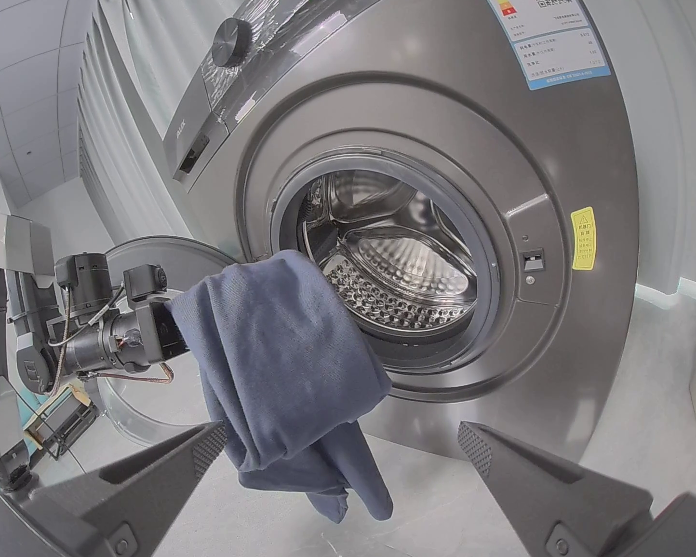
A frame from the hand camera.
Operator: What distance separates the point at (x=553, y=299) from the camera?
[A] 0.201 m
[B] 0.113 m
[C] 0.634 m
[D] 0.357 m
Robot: A
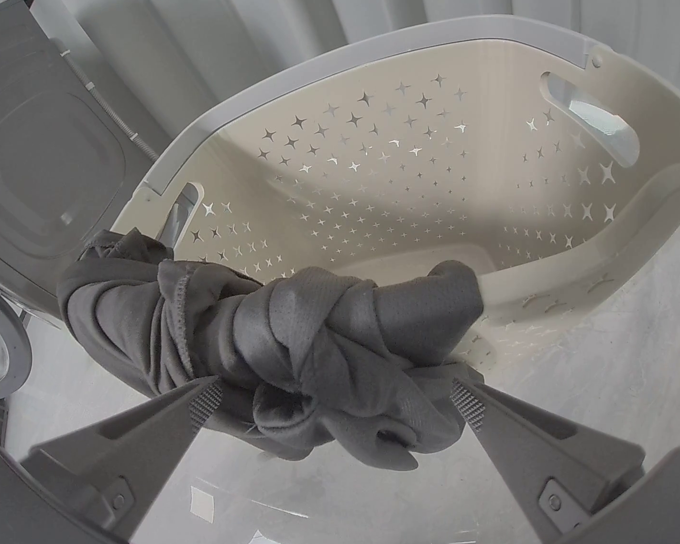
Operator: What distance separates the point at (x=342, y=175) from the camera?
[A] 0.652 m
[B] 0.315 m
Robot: B
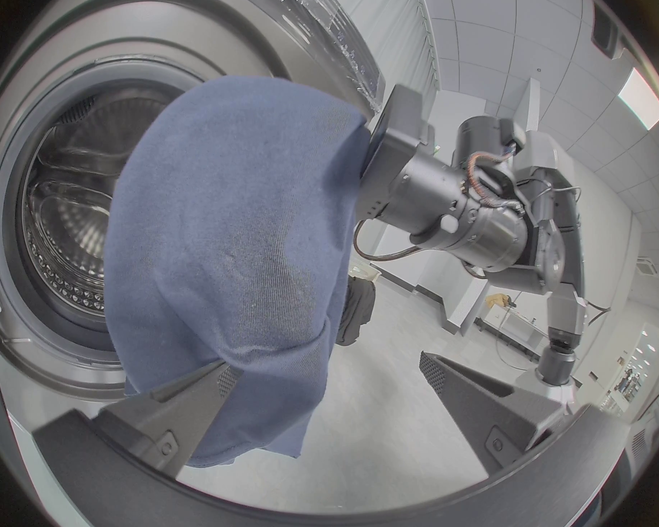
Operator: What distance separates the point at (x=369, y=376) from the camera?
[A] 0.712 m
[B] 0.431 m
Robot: A
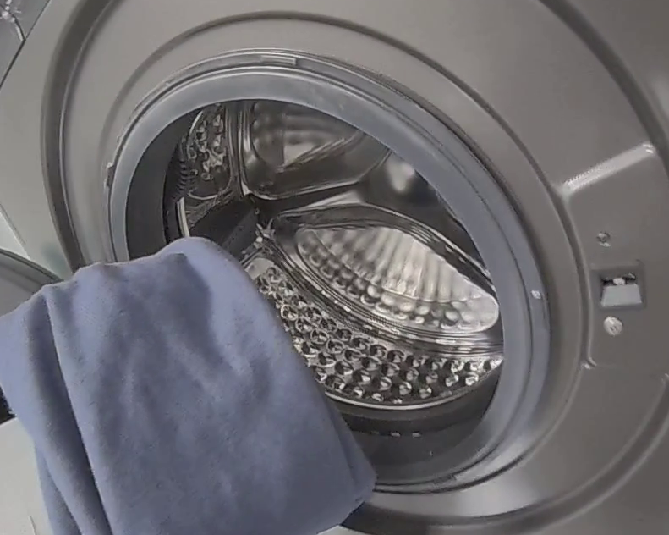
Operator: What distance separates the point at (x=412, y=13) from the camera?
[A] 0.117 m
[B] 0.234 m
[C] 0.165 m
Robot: C
